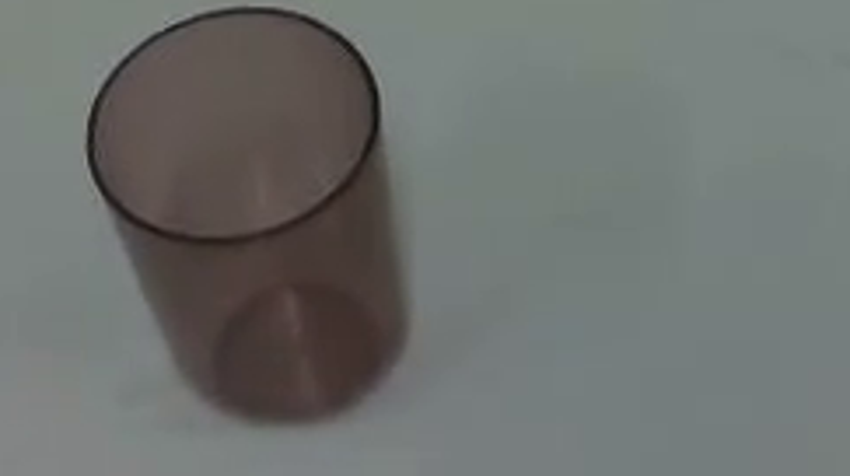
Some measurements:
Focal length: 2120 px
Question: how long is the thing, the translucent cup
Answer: About 107 mm.

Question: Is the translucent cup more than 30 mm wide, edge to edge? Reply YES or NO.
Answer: YES.

